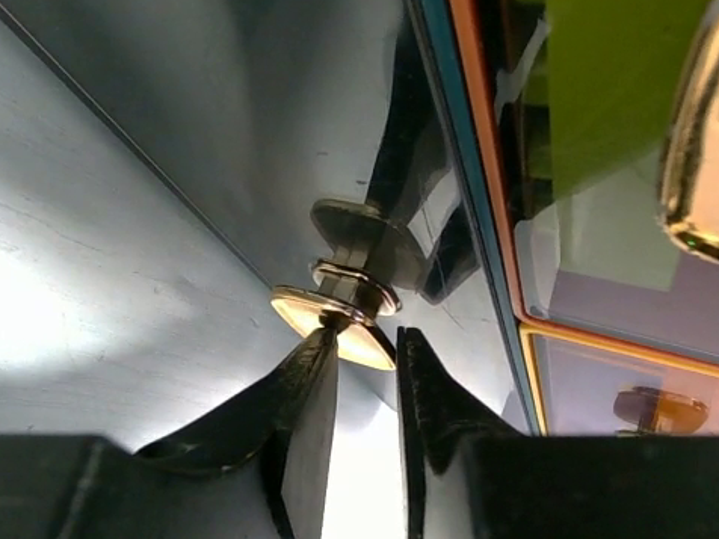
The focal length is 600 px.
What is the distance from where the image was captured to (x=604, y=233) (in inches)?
3.42

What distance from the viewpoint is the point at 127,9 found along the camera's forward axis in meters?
0.088

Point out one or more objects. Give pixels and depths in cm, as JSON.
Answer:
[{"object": "polished knob", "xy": [345, 313], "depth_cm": 14.0}]

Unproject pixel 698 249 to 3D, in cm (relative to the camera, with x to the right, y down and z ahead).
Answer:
(3.7, -0.2, 6.3)

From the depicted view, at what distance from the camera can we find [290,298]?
0.480 feet

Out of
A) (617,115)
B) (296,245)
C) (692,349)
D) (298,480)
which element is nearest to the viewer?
(617,115)

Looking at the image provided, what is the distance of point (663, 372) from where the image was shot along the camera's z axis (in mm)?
129

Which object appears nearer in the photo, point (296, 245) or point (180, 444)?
point (180, 444)

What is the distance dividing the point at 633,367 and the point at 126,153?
124mm

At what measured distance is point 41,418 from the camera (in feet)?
0.416

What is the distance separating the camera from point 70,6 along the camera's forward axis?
0.302 ft

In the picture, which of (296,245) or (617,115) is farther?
(296,245)

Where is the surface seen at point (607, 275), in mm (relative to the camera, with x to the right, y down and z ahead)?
(42, 1, 98)

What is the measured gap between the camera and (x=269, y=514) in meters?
0.071

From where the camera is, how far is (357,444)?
280mm

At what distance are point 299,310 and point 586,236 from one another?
0.259ft

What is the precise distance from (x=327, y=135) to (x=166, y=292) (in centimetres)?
7.6

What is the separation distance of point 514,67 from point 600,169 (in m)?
0.019
